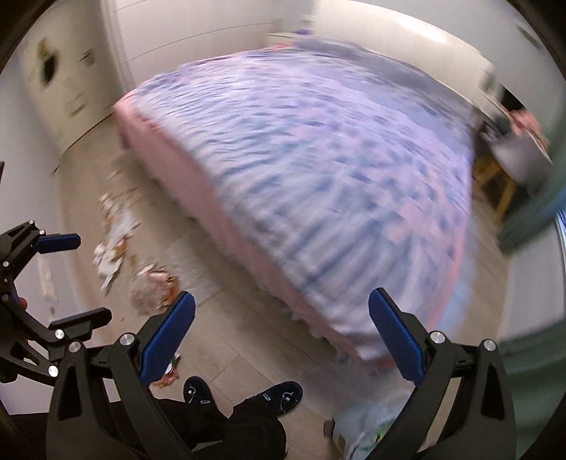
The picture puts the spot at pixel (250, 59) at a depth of 1.091 metres.
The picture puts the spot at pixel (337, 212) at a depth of 0.423 metres.
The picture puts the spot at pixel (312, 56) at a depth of 1.233 metres.
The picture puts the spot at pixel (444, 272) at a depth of 0.349 metres.
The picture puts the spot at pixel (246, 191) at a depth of 0.443 metres.
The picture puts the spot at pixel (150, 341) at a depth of 0.066 metres.
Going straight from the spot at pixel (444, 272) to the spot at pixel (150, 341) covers 0.485 metres.
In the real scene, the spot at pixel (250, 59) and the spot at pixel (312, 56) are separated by 0.513 metres, point to point.
